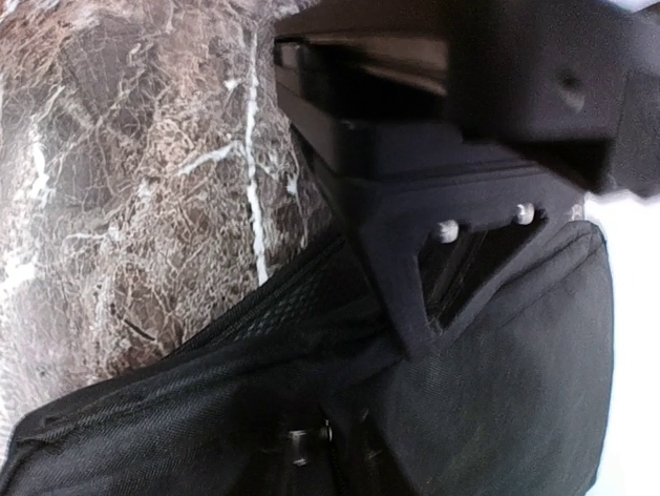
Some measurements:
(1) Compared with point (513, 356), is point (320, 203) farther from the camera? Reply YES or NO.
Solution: YES.
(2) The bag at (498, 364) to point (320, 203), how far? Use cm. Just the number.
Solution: 13.1
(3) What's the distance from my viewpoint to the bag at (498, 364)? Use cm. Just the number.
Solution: 13.4
